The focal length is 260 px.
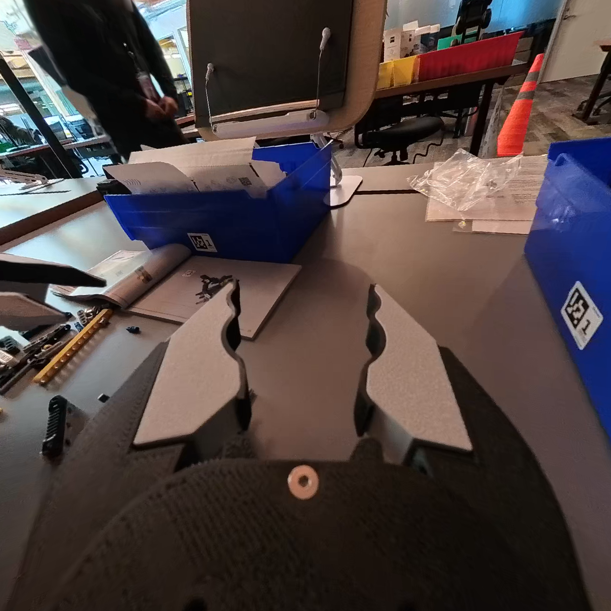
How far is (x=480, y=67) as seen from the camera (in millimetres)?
1208

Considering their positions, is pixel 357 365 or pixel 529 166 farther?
pixel 529 166

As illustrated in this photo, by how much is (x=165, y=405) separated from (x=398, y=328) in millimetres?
80

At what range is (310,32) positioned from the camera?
33.8cm

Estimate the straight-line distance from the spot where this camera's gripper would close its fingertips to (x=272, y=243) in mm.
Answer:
183

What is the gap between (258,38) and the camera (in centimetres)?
37.3

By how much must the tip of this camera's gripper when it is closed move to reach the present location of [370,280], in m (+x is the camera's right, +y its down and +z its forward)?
(0.073, -0.014, 0.136)

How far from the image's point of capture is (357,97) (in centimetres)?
33.9

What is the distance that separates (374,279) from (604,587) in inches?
9.40

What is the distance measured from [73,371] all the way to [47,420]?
0.052 m

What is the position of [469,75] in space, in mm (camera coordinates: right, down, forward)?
(759, -1065, 1186)

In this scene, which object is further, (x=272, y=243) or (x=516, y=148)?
(x=516, y=148)

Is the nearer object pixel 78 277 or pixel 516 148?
pixel 78 277

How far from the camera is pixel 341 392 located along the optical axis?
19.4 centimetres

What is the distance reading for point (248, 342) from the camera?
248 mm

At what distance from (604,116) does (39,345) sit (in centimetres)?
492.0

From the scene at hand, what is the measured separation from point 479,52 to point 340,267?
5.205 feet

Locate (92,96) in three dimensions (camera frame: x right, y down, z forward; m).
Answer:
(-0.911, -0.894, 1.097)

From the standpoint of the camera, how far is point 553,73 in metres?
4.610

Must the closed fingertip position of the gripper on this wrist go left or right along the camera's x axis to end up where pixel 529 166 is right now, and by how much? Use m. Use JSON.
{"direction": "right", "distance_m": 0.391}

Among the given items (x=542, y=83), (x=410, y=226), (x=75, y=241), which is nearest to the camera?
(x=410, y=226)

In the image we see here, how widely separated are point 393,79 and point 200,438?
1836mm

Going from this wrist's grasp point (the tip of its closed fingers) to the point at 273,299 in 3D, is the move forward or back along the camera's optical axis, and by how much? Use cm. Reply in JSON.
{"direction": "forward", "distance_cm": 13.4}

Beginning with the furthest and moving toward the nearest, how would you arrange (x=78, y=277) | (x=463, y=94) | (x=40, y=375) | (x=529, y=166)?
(x=463, y=94), (x=529, y=166), (x=40, y=375), (x=78, y=277)

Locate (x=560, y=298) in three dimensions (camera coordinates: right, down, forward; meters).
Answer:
(0.200, -0.006, 0.201)

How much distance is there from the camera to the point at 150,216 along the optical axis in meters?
0.364

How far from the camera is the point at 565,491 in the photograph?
13.3cm
